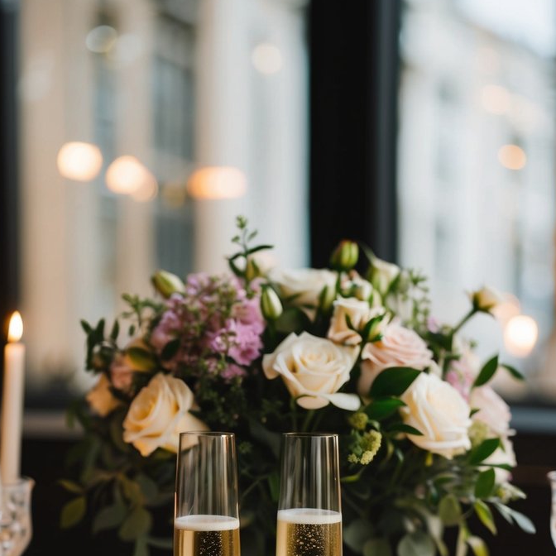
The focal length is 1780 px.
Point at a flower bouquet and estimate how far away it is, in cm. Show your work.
Pixel: (282, 387)
Edge pixels: (89, 367), (520, 492)
Apparent size = √((520 - 89)² + (492 - 367)²) = 449 px
Physical size ≈ 32.2 cm
Distance = focal length · physical size / apparent size = 1780 · 32.2 / 449 = 127.7 cm
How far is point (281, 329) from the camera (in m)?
1.27
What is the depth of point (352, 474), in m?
1.25
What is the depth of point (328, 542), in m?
1.08
